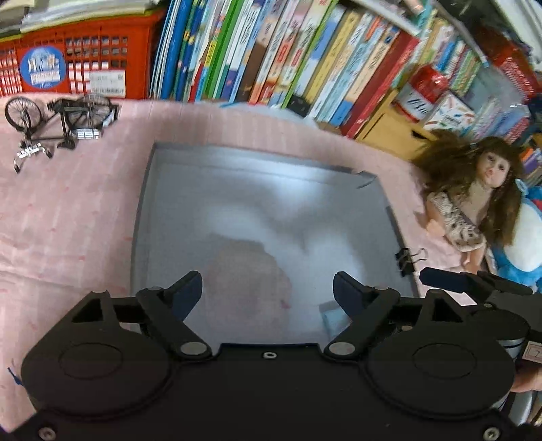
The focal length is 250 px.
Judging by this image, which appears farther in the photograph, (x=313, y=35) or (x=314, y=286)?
(x=313, y=35)

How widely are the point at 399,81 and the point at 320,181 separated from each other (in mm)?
254

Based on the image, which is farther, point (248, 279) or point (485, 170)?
point (485, 170)

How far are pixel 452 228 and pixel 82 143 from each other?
61.1 cm

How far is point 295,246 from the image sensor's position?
0.885 feet

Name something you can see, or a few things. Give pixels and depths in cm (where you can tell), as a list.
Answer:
- shallow grey tray [271, 190]: 29.8 cm
- model bicycle [58, 119]
- pink cloth [249, 285]: 23.0 cm
- blue plush [522, 244]
- doll [474, 204]: 36.2 cm
- red crate [64, 64]

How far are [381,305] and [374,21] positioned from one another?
397 mm

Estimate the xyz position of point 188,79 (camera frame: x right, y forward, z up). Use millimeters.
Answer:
(-118, 319, 195)

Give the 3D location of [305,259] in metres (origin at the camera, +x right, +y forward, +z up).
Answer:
(0.038, 0.265, -0.049)

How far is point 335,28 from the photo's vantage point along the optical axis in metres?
0.300

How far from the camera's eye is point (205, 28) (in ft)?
0.845

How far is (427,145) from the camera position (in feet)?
1.474

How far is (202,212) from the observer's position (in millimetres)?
253

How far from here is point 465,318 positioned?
6.3 cm

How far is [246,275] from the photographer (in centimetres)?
23.5

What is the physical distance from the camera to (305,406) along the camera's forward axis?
4.0 centimetres

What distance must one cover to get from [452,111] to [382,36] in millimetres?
216

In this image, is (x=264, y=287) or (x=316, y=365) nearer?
(x=316, y=365)
